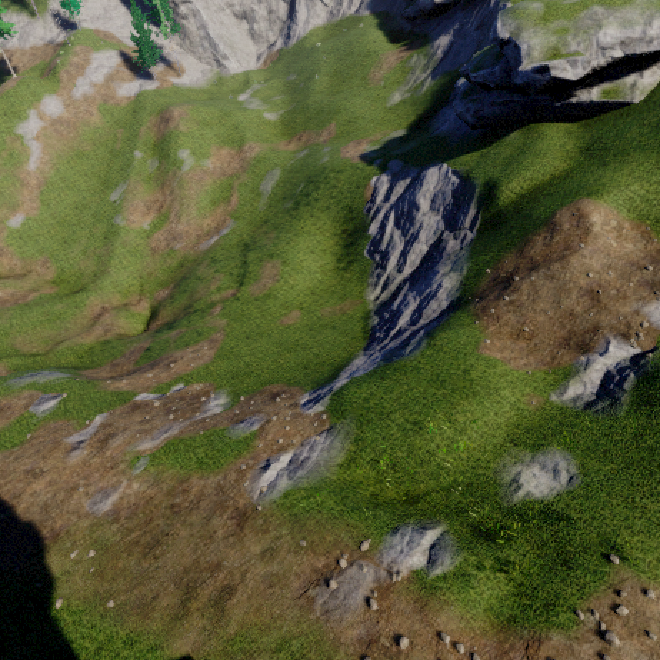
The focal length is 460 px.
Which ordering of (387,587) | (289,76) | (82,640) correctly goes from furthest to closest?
1. (289,76)
2. (82,640)
3. (387,587)

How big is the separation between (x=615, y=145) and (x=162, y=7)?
6178 centimetres

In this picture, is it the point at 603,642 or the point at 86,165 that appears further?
the point at 86,165

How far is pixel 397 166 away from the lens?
39126mm

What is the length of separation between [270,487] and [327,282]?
2125 centimetres

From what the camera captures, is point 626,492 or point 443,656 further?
point 626,492

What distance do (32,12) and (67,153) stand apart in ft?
98.1

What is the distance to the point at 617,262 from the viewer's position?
890 inches

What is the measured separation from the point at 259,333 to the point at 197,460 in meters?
13.4

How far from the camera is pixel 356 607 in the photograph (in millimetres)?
15088

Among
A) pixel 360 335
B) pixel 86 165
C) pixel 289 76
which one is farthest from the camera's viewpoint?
pixel 289 76

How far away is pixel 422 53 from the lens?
5228 cm

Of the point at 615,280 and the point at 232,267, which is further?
the point at 232,267

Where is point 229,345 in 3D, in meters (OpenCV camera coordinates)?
(-7.38, 0.92, 33.52)

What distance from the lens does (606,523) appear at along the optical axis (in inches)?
601

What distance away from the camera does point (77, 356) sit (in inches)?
1514

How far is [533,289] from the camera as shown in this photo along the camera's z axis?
23.5 meters

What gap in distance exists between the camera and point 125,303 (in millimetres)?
45277

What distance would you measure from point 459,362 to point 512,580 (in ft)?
30.9

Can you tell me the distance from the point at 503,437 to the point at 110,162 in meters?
56.7

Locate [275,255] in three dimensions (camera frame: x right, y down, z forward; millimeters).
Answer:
(-4973, -6918, 40503)

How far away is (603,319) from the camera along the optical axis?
21255 millimetres

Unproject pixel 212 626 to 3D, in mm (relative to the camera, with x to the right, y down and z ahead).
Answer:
(-3839, 9473, 15812)
